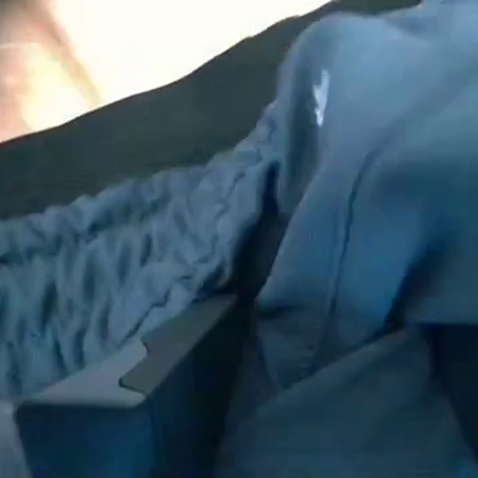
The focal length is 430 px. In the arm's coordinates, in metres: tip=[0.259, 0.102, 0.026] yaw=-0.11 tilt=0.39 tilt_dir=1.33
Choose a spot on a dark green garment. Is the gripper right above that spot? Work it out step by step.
Dark green garment: at (337, 331)
Where the gripper would land: (340, 313)
Offset right in the image ~ -0.003 m
Offset up in the image ~ -0.001 m
Image right, in the arm's axes = (cos(yaw), sin(yaw)) = (cos(-0.11), sin(-0.11)) = (0.994, -0.110)
Image up, in the arm's axes = (-sin(yaw), cos(yaw)) = (0.110, 0.994)
Move = offset right * image right + offset up * image up = -0.003 * (0.994, -0.110) + (-0.001) * (0.110, 0.994) = (-0.003, -0.001) m
Target = tip + move = (0.259, 0.102) + (-0.003, -0.001) = (0.256, 0.101) m
Length of the move = sqrt((-0.003)**2 + (-0.001)**2) = 0.003 m
Lined up (within 0.02 m)? 0.003 < 0.02, so yes
